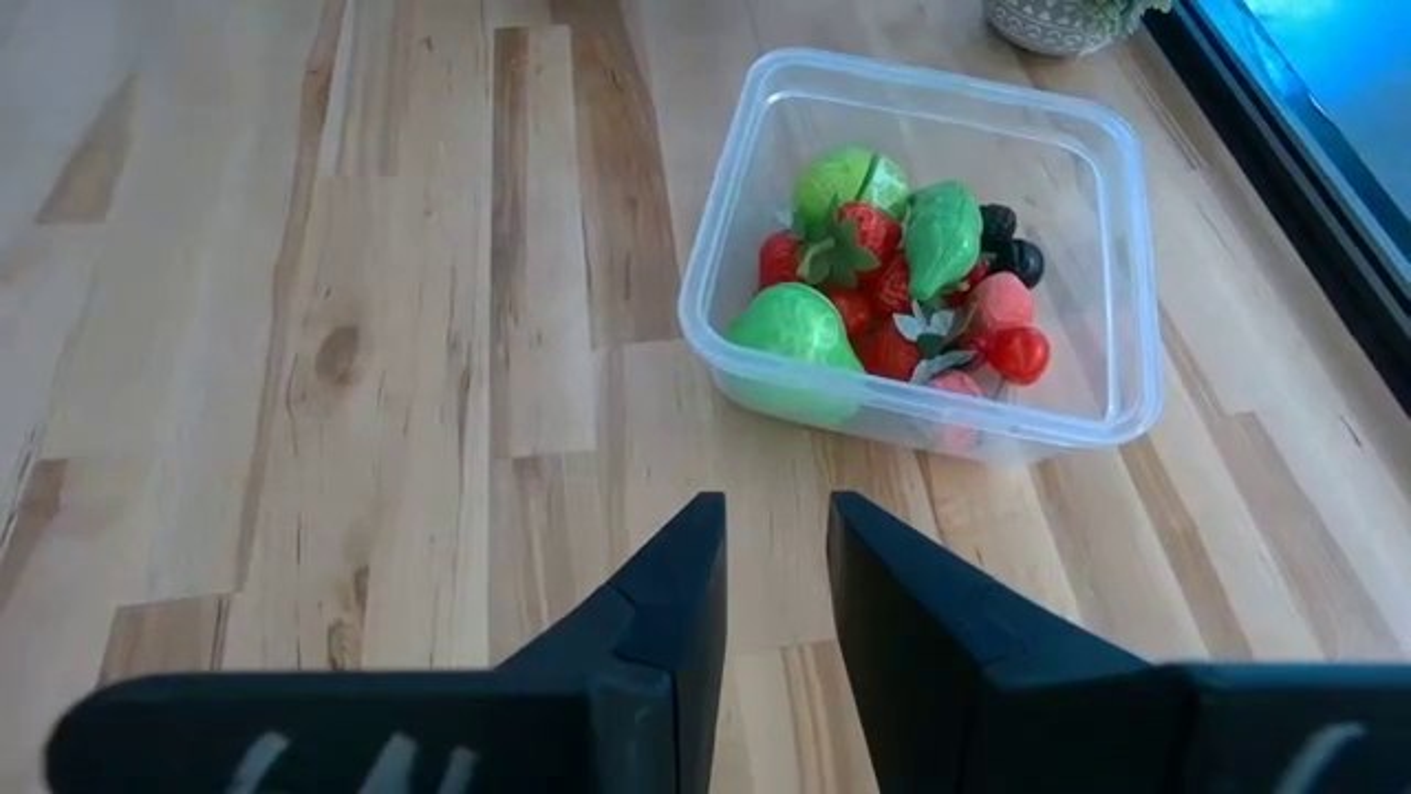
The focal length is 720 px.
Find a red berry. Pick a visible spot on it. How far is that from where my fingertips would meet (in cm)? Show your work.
Where the fingertips would meet: pixel (783, 524), depth ≈ 10.9 cm
Red berry: pixel (1017, 345), depth ≈ 30.5 cm
Ahead = object depth − fingertip depth = 30.5 − 10.9 = 19.6 cm
Right of the fingertips ≈ 11.8 cm
Down from the fingertips ≈ -4.2 cm
Distance = √(ahead² + right² + down²) = √(19.6² + 11.8² + (-4.2)²) = 23.3 cm
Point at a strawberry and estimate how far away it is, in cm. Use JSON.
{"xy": [781, 245], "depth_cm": 31.9}
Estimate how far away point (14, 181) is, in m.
0.331
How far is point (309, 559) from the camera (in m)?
0.261
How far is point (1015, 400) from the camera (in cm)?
31.5
